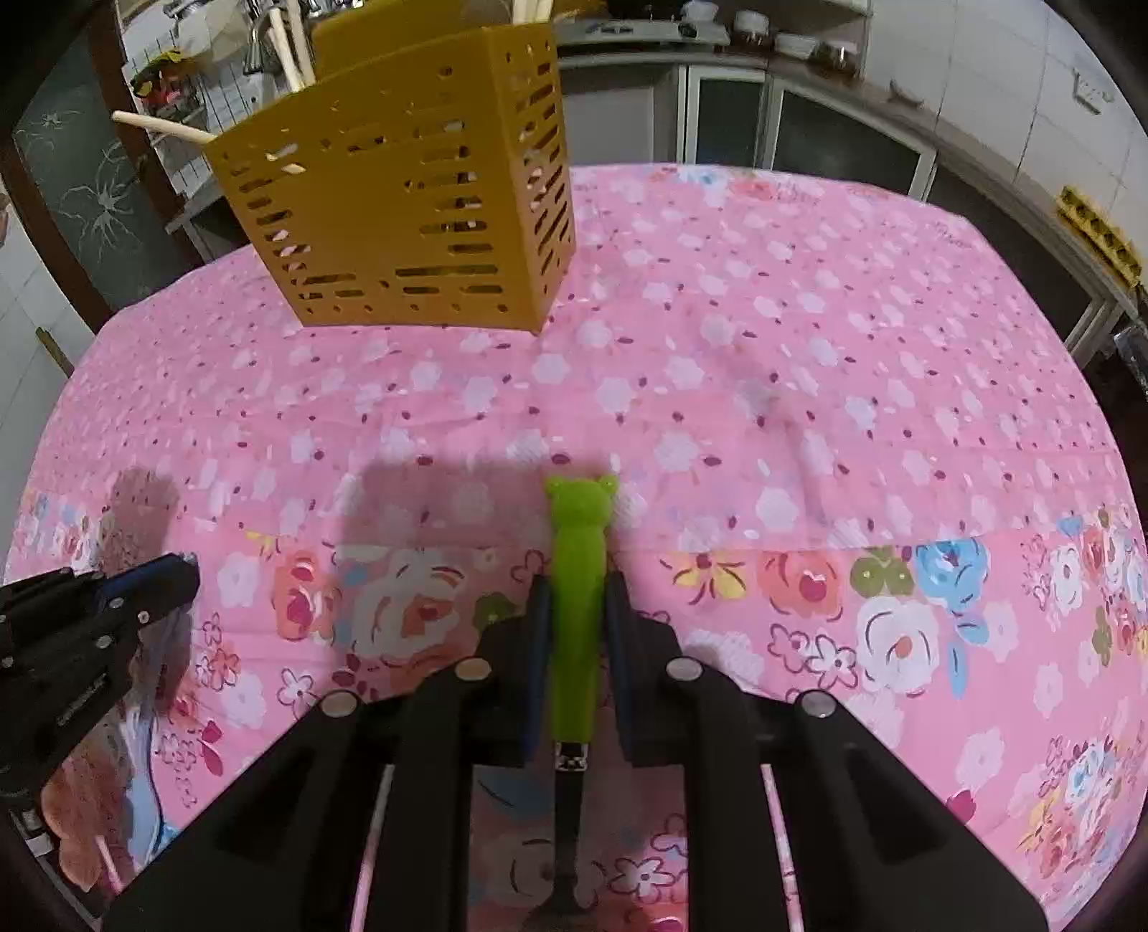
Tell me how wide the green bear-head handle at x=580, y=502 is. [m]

0.019 m

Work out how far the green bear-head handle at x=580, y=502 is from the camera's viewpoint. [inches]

5.1 in

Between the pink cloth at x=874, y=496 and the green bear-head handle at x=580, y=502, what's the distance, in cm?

10.6 cm

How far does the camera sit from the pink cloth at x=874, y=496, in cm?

13.2 cm

